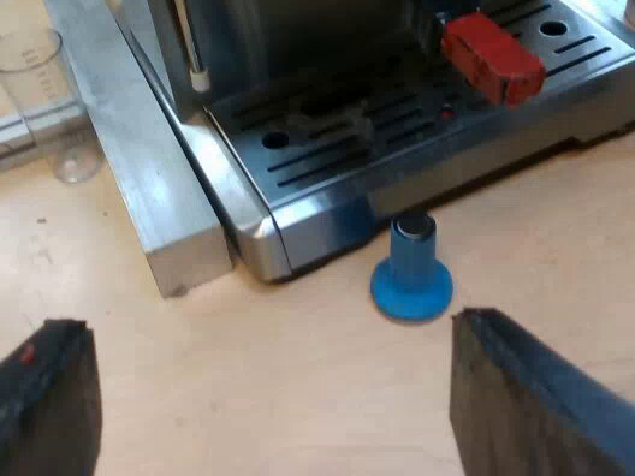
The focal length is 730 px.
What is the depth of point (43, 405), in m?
0.093
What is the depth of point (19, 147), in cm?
58.4
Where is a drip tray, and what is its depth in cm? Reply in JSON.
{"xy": [326, 126], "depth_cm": 49.6}
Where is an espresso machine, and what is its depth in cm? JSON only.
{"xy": [328, 84], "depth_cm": 52.6}
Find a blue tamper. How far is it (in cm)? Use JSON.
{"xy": [411, 286], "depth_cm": 43.7}
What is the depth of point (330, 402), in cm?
42.3
